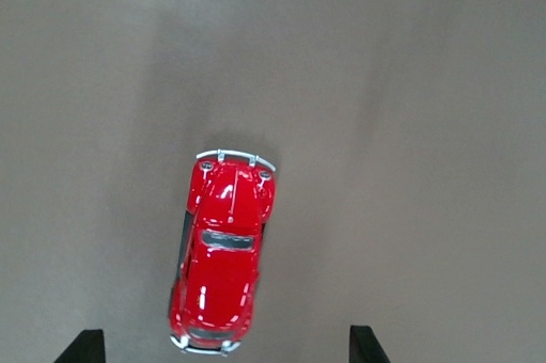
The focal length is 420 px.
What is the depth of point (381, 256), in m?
0.25
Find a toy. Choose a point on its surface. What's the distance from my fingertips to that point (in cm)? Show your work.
Where the fingertips would meet: pixel (229, 336), depth ≈ 16.4 cm
Toy: pixel (221, 257), depth ≈ 20.8 cm
Ahead = object depth - fingertip depth = 20.8 - 16.4 = 4.4 cm
Right of the fingertips ≈ -0.7 cm
Down from the fingertips ≈ -2.3 cm
Straight-line distance = √(ahead² + right² + down²) = √(4.4² + (-0.7)² + (-2.3)²) = 5.0 cm
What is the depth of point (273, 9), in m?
0.22
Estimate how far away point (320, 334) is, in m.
0.26
